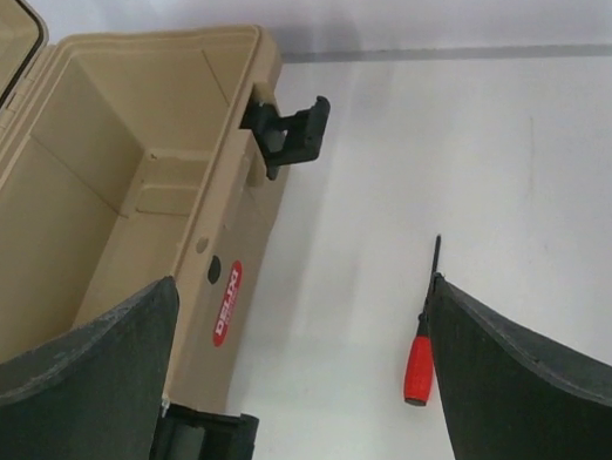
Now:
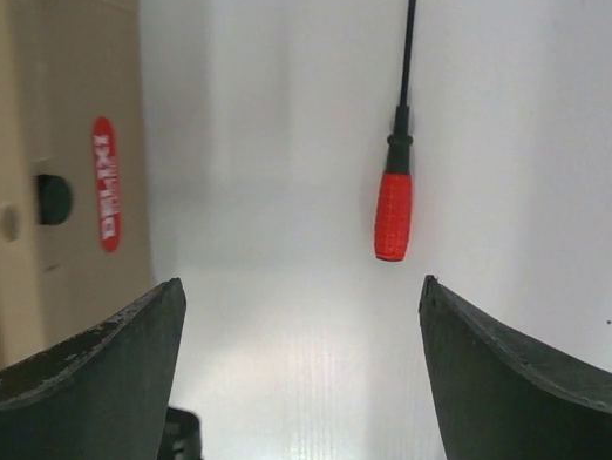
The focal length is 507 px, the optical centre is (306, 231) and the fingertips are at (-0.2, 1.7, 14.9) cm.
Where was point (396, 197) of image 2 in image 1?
[422, 351]
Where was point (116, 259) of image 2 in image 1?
[216, 353]
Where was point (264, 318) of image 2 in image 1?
[305, 452]
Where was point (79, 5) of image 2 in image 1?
[250, 201]
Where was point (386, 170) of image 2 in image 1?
[416, 336]
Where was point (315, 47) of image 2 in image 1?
[376, 261]
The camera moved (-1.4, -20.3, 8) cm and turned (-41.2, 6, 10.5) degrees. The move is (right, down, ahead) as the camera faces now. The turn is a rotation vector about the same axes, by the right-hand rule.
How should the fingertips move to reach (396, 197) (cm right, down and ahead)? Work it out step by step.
In image 1: (422, 351)
Lens distortion: small
Corrected for the turn = (422, 351) rotated by (41.2, -6, -10.5) degrees = (360, -56)
Parallax in y = -56 - 197 = -253 px
Pixels from centre = -56 - 231 = -287 px
Depth = (focal length × move down - pixels from centre × move ahead) / parallax = (507 × (-20.3) - (-287) × 8) / (-253) = (-10292.1 - (-2296)) / (-253) = -7996.1 / (-253) = 31.6 cm
Right of the camera = (x - centre x) × depth / focal length = (396 - 306) × 31.6 / 507 = 5.6 cm
Down from the camera = (y - centre y) × depth / focal length = (197 - 231) × 31.6 / 507 = -2.1 cm
Offset = (right, down, depth) - fingertips = (5.6, -2.1, 31.6) - (-0.2, 1.7, 14.9) = (5.8, -3.8, 16.7) cm
Would the fingertips close on that exact spot? no
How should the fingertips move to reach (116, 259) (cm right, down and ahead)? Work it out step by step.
In image 1: (216, 353)
Lens distortion: small
Corrected for the turn = (216, 353) rotated by (41.2, -6, -10.5) degrees = (137, -11)
Parallax in y = -11 - 259 = -270 px
Pixels from centre = -11 - 231 = -242 px
Depth = (focal length × move down - pixels from centre × move ahead) / parallax = (507 × (-20.3) - (-242) × 8) / (-270) = (-10292.1 - (-1936)) / (-270) = -8356.1 / (-270) = 30.9 cm
Right of the camera = (x - centre x) × depth / focal length = (116 - 306) × 30.9 / 507 = -11.6 cm
Down from the camera = (y - centre y) × depth / focal length = (259 - 231) × 30.9 / 507 = 1.7 cm
Offset = (right, down, depth) - fingertips = (-11.6, 1.7, 30.9) - (-0.2, 1.7, 14.9) = (-11.4, 0.0, 16.0) cm
Would the fingertips close on that exact spot? no
